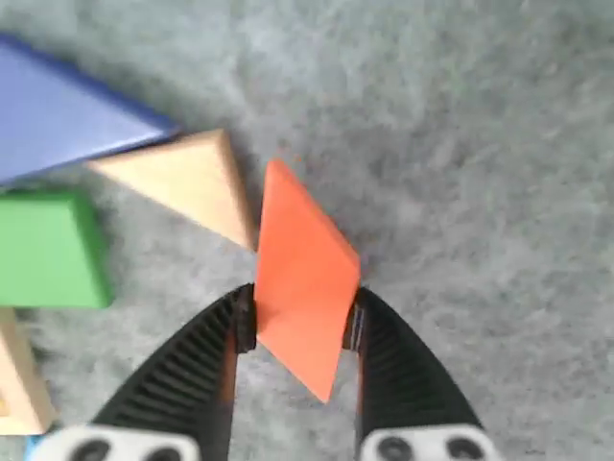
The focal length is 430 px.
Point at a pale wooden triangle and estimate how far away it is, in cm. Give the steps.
Location: (187, 182)
Endpoints: (170, 209), (211, 130)
Apparent size = √((211 − 170)² + (209 − 130)²) = 89 px
Actual size ≈ 2.4 cm
Depth = focal length × actual size / apparent size = 430 × 2.4 / 89 = 11.6 cm
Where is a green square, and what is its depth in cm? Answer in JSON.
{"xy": [48, 250], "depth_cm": 12.4}
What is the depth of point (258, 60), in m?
0.106
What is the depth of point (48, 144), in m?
0.109
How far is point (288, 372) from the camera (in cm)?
15.1
